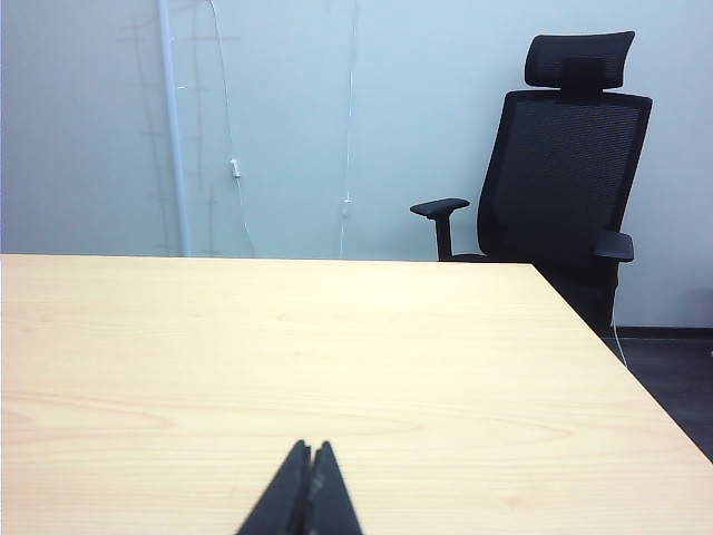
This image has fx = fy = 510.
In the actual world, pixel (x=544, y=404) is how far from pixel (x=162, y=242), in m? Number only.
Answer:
1.710
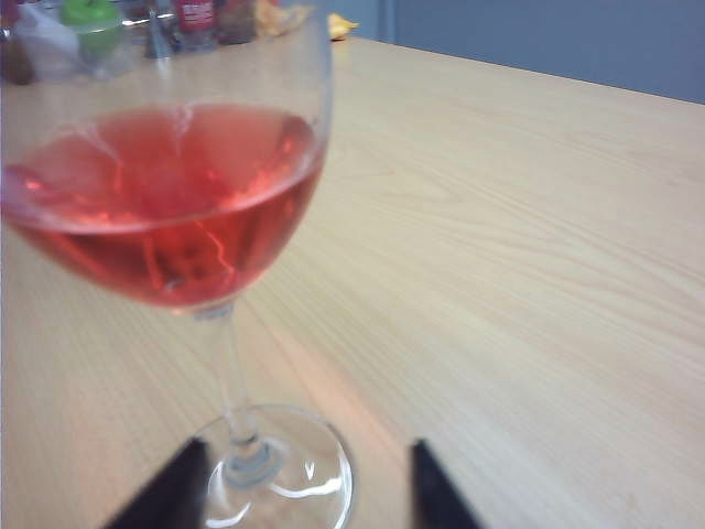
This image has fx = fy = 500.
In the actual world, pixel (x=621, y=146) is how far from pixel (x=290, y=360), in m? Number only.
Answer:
0.373
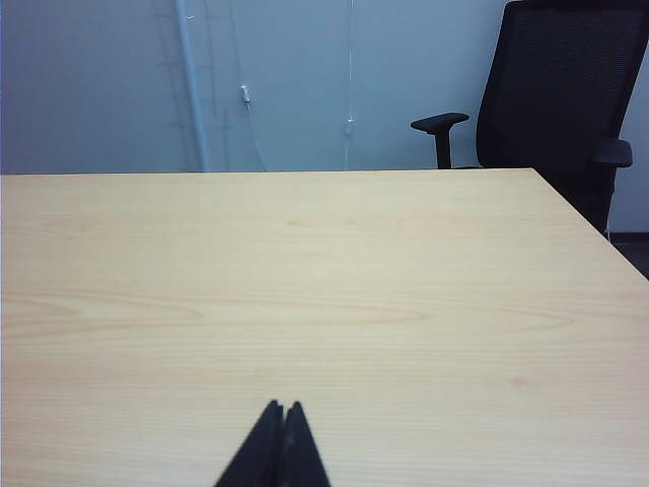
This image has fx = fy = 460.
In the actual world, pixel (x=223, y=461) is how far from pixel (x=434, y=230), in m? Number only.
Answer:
0.344
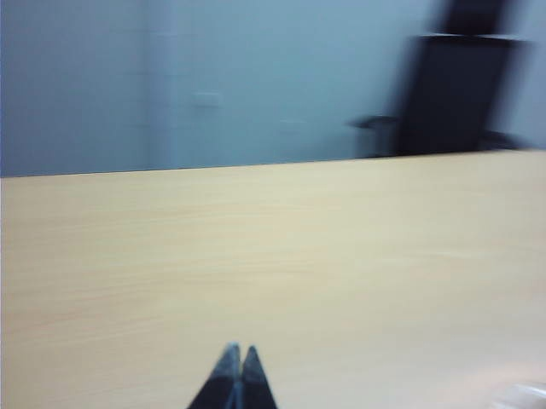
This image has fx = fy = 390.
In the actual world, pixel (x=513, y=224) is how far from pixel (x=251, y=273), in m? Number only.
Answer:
0.376
